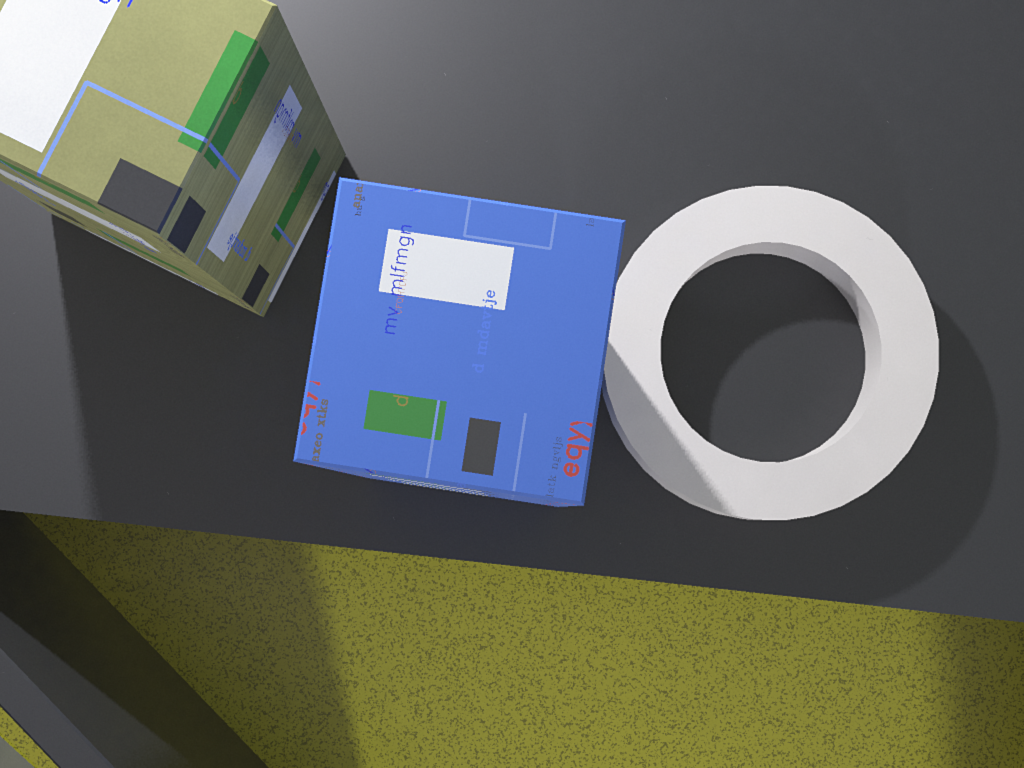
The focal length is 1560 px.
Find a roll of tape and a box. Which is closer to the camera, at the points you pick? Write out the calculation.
Roll of tape: at (877, 310), depth ~ 53.5 cm
Box: at (460, 343), depth ~ 36.1 cm
Depths: 36.1 < 53.5
Closer: box
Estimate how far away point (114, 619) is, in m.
0.705
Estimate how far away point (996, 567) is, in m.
0.552
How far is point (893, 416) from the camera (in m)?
0.532
